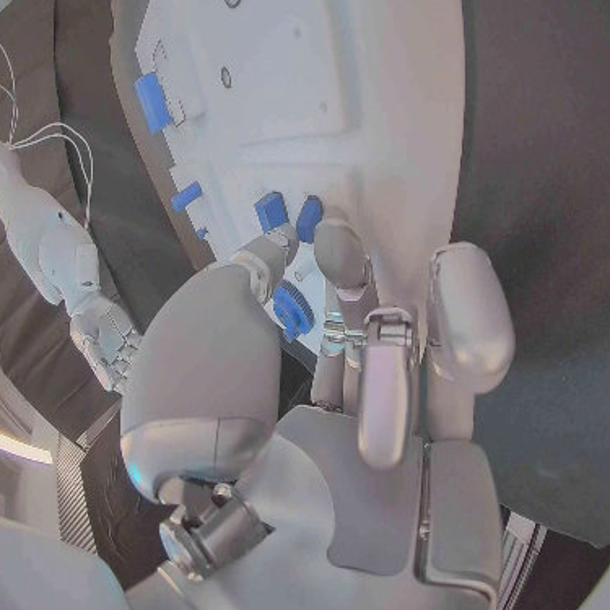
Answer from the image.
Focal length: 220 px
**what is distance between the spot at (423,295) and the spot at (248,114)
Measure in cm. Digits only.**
14.5

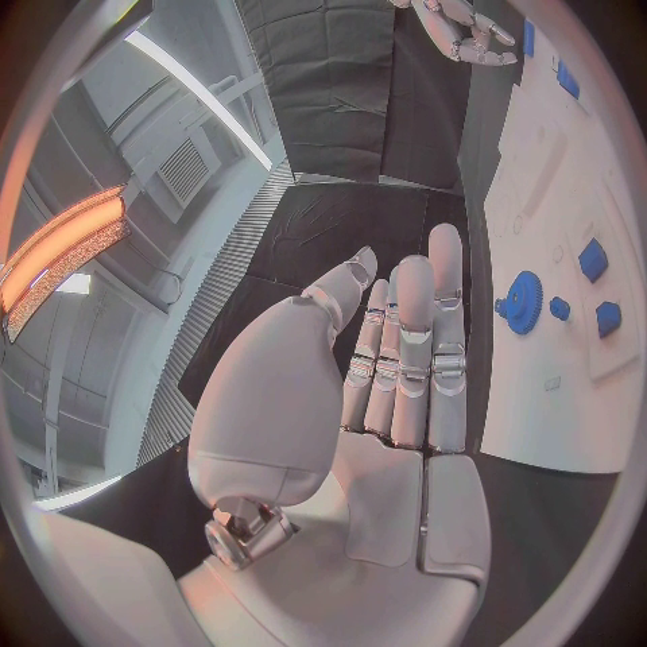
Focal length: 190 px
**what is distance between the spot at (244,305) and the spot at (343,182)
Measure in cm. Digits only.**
94.8

